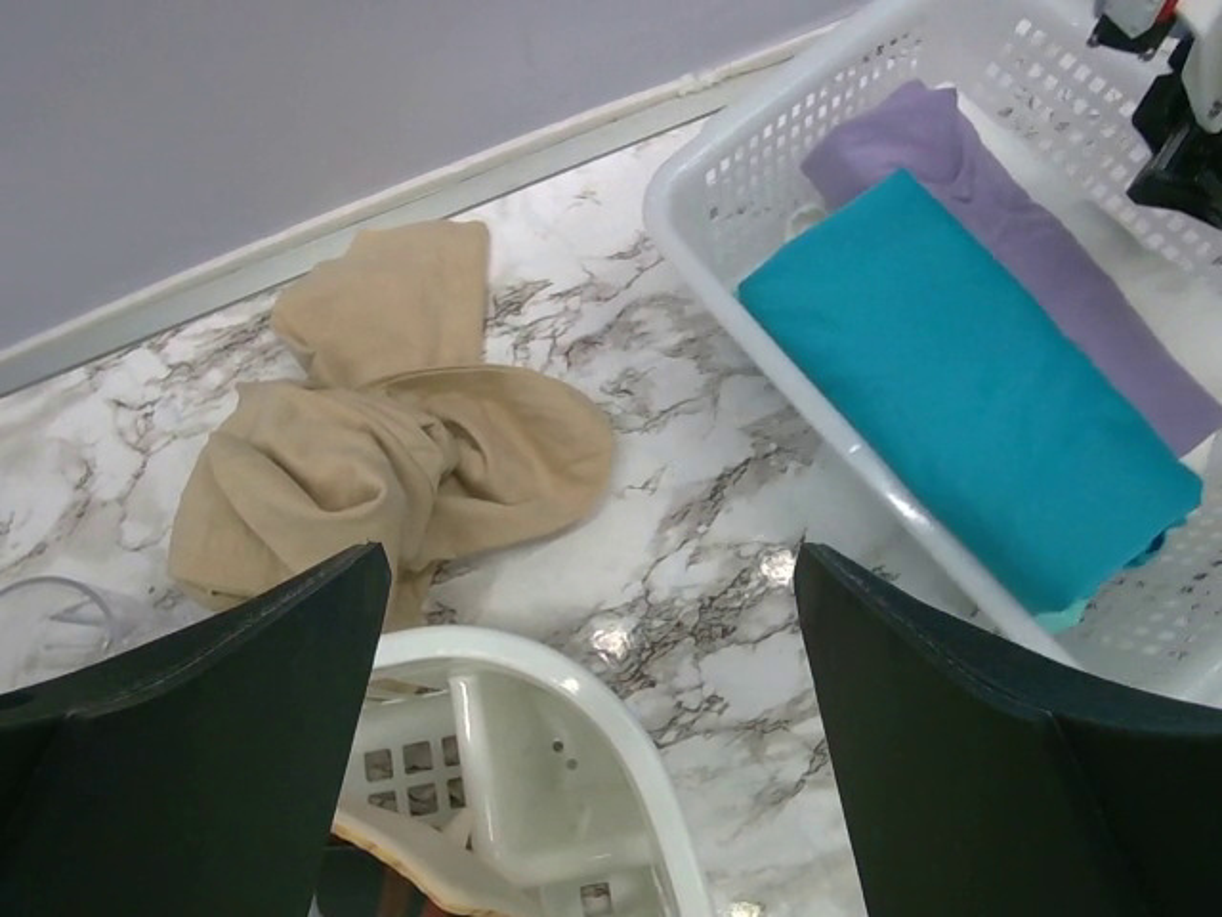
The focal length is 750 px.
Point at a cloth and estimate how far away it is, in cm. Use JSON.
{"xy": [430, 453], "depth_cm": 39.1}
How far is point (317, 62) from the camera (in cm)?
40.2
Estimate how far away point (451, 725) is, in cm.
40.6
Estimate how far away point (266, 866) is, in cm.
9.9
